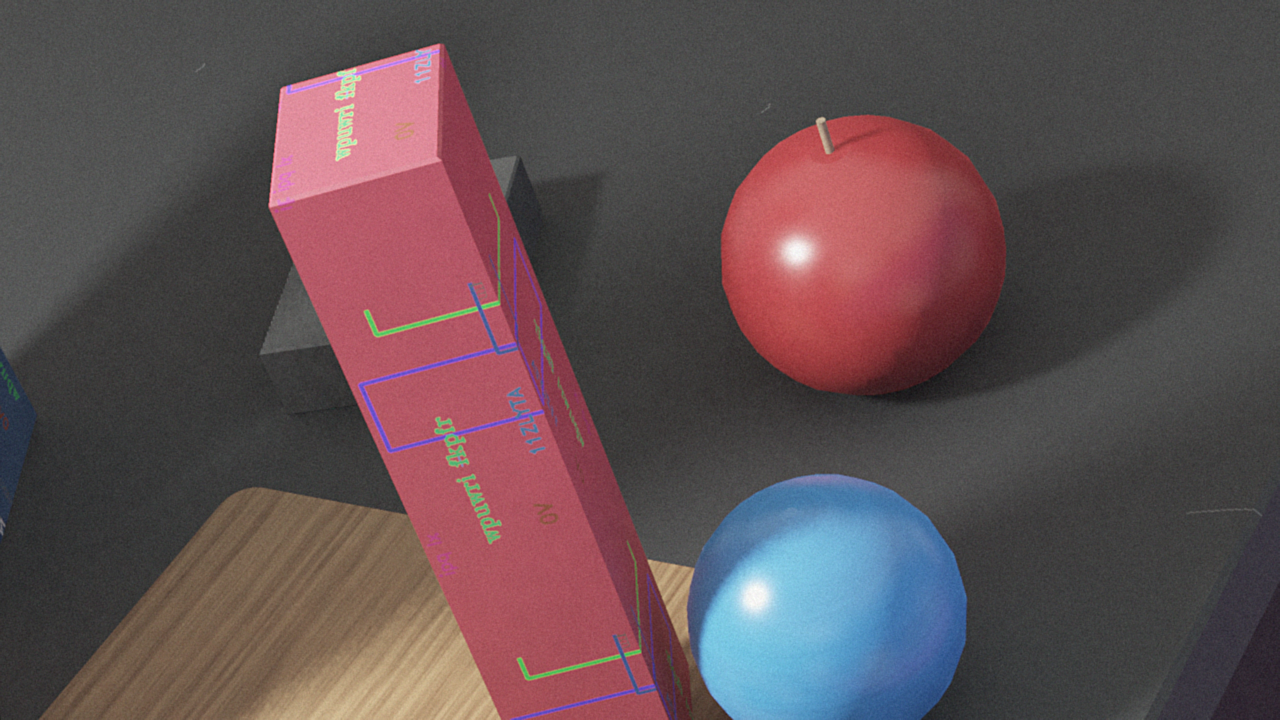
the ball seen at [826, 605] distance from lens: 27.7 in
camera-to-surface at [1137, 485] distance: 31.2 in
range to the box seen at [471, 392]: 26.4 in
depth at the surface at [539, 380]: 26.8 in
